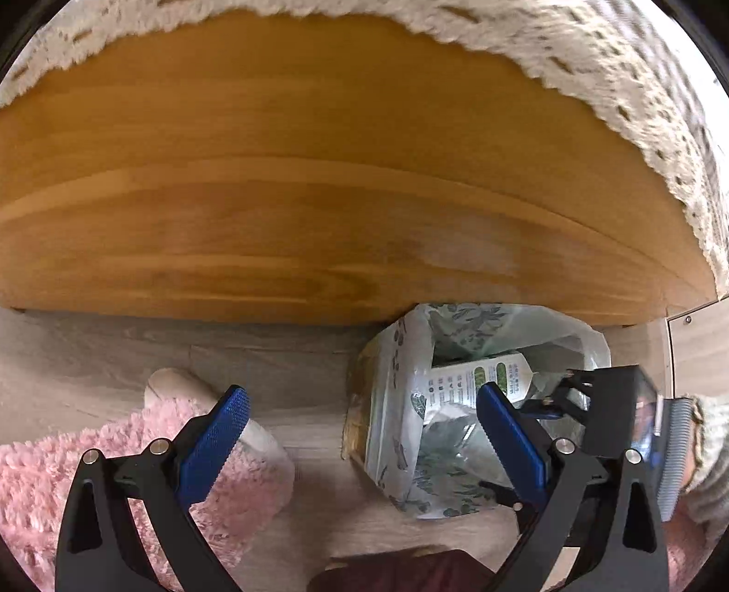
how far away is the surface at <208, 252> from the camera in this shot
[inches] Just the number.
6

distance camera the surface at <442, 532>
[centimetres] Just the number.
36

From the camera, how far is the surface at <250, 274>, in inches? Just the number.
7

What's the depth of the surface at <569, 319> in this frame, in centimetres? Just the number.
27

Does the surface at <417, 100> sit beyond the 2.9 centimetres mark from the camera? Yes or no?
Yes.

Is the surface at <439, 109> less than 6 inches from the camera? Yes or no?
Yes.

